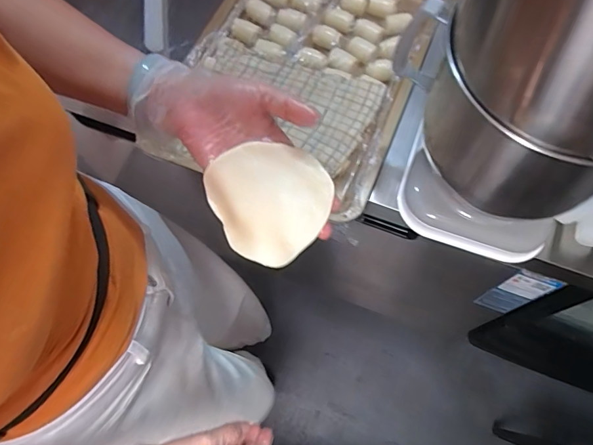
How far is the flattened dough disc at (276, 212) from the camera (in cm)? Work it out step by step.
Edge pixels: (206, 199), (334, 199)
True size ≈ 10.6 cm
Size in the image = 334 - 206 = 128 px
Focal length ≈ 410 px
Depth = focal length × true size / size in the image = 410 × 10.6 / 128 = 34.0 cm
